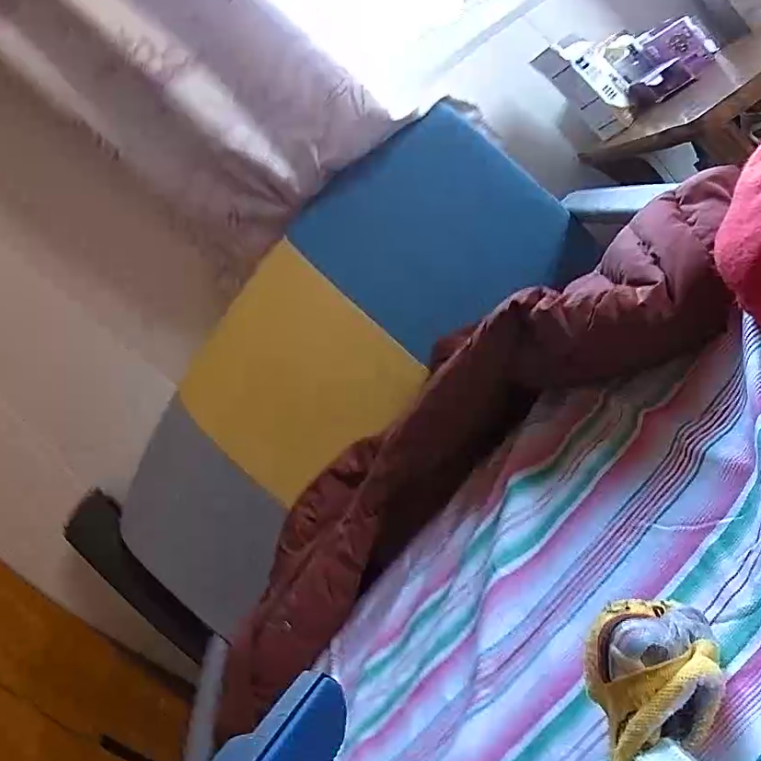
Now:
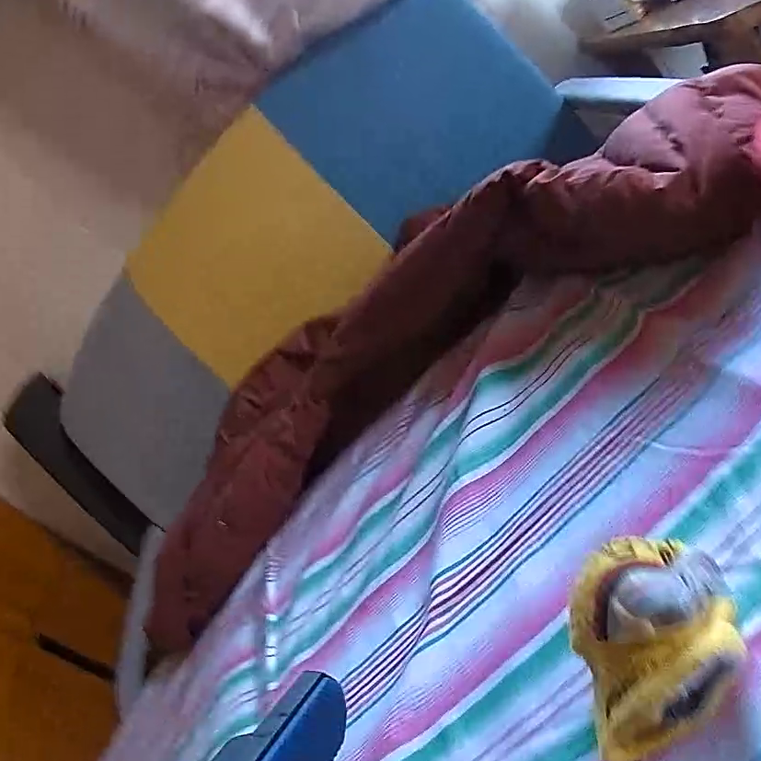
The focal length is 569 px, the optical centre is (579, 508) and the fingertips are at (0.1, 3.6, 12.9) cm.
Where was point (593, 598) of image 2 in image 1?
[596, 647]
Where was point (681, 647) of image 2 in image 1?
[668, 678]
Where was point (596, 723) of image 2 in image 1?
[610, 755]
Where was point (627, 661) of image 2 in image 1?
[625, 695]
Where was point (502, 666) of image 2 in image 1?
[537, 724]
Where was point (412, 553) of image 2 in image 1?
[459, 640]
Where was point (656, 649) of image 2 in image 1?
[647, 681]
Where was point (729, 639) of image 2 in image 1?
[708, 670]
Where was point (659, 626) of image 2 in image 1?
[647, 662]
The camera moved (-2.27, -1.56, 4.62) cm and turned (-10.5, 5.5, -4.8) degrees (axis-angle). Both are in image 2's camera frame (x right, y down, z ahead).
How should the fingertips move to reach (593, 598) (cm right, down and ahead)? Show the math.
Match in image 1: (596, 647)
Lens distortion: small
Corrected for the turn = (596, 647) rotated by (10.5, -5.5, 4.8) degrees = (534, 539)
Disparity in x = 534 - 593 = -59 px
Pixels from centre = 534 - 579 = -45 px
Depth = (focal length * move right - pixels from centre * move ahead) / disparity = (569 * (-2.27) - (-45) * 4.62) / (-59) = (-1291.63 - (-207.9)) / (-59) = -1083.73 / (-59) = 18.4 cm
Right of the camera = (x - centre x) * depth / focal length = (593 - 579) * 18.4 / 569 = 0.5 cm
Down from the camera = (y - centre y) * depth / focal length = (598 - 508) * 18.4 / 569 = 2.9 cm
Offset = (right, down, depth) - fingertips = (0.5, 2.9, 18.4) - (0.1, 3.6, 12.9) = (0.4, -0.7, 5.5) cm
Would closing now pinch that exact spot? no
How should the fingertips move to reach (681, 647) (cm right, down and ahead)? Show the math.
Match in image 1: (668, 678)
Lens distortion: small
Corrected for the turn = (668, 678) rotated by (10.5, -5.5, 4.8) degrees = (601, 572)
Disparity in x = 601 - 681 = -80 px
Pixels from centre = 601 - 579 = 22 px
Depth = (focal length * move right - pixels from centre * move ahead) / disparity = (569 * (-2.27) - 22 * 4.62) / (-80) = (-1291.63 - 101.64) / (-80) = -1393.27 / (-80) = 17.4 cm
Right of the camera ~ 3.3 cm
Down from the camera ~ 4.4 cm
Offset = (right, down, depth) - fingertips = (3.3, 4.4, 17.4) - (0.1, 3.6, 12.9) = (3.2, 0.8, 4.5) cm
Would closing now pinch that exact spot? no
